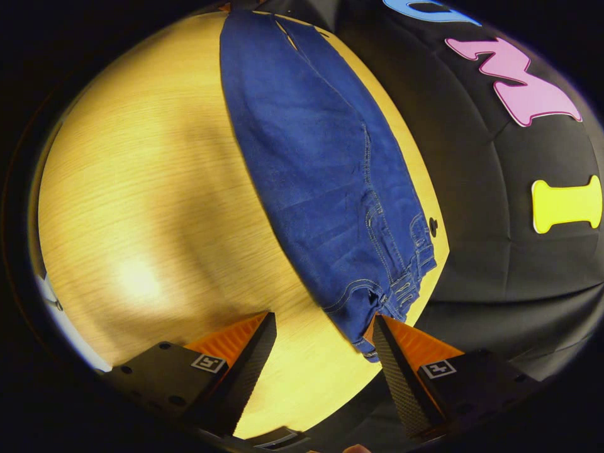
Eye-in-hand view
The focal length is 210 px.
1. ok so the waist at pixel <392, 283> and point <348, 95>, which one is further away from the camera in this shot
1. the waist at pixel <392, 283>
2. point <348, 95>
2
2. If I'm looking through this camera, how far away is point <205, 100>?
1. 13.5 cm
2. 9.1 cm
1
3. At what distance from the camera does the jeans at pixel <313, 163> appear?
1. 12.0 cm
2. 4.4 cm
3. 7.3 cm
4. 19.6 cm
4
4. Report the depth value at point <345, 369>.
1. 29.2 cm
2. 10.0 cm
3. 17.0 cm
4. 50.0 cm
3
5. Can you tell if point <228, 272> is closer to the camera than point <345, 218>?
1. No
2. Yes
2
6. Point <340, 119> — depth?
1. 126.1 cm
2. 72.5 cm
3. 24.0 cm
4. 41.7 cm
3
7. What depth does the camera see point <291, 326> at?
1. 32.3 cm
2. 6.9 cm
3. 69.6 cm
4. 15.0 cm
4
